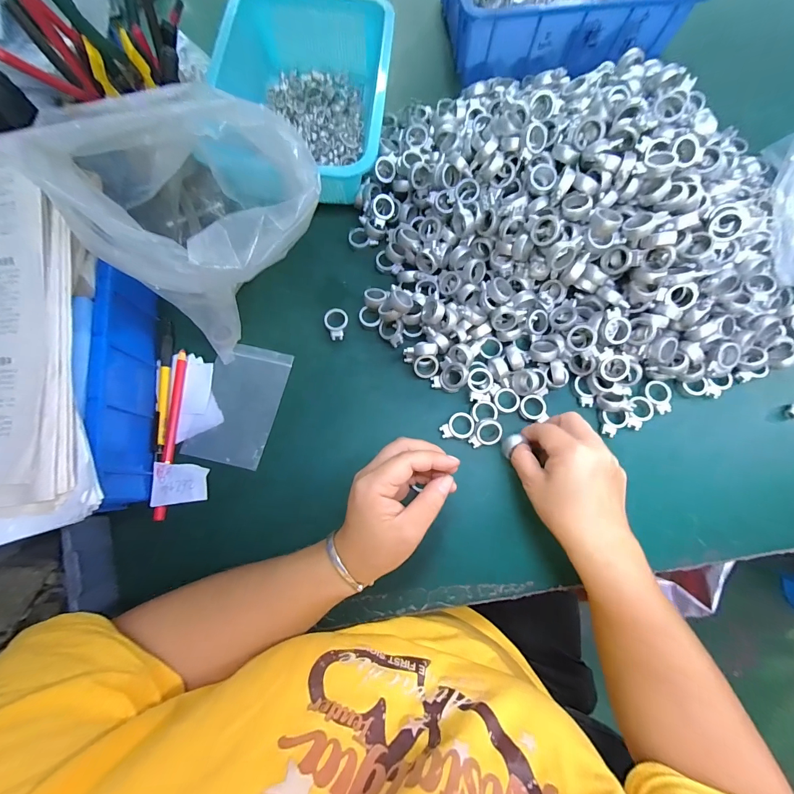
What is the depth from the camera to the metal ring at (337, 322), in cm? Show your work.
Edge pixels: (336, 307), (336, 341)
Physical size across the line of sight: about 3.7 cm
Size in the image = 341 - 307 = 34 px
Focal length: about 350 px
Distance from the camera = focal length * physical size / size in the image = 350 * 3.7 / 34 = 38.1 cm
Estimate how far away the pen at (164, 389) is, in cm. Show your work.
Edge pixels: (167, 321), (159, 458)
Physical size across the line of sight: about 14.4 cm
Size in the image = sqrt((167 - 159)^2 + (458 - 321)^2) = 137 px
Distance from the camera = focal length * physical size / size in the image = 350 * 14.4 / 137 = 36.8 cm
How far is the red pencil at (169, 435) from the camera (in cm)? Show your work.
Edge pixels: (181, 350), (159, 520)
Physical size across the line of sight: about 17.4 cm
Size in the image = sqrt((181 - 159)^2 + (520 - 350)^2) = 171 px
Distance from the camera = focal length * physical size / size in the image = 350 * 17.4 / 171 = 35.6 cm
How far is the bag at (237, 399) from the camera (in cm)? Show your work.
Edge pixels: (257, 347), (216, 463)
Physical size across the line of sight: about 12.9 cm
Size in the image = sqrt((257 - 216)^2 + (463 - 347)^2) = 123 px
Distance from the camera = focal length * physical size / size in the image = 350 * 12.9 / 123 = 36.7 cm
